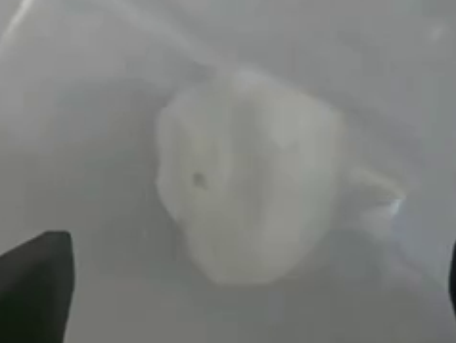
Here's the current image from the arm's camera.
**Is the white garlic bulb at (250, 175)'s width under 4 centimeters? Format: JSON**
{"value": false}

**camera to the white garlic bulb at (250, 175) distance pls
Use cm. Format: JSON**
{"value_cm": 19.8}

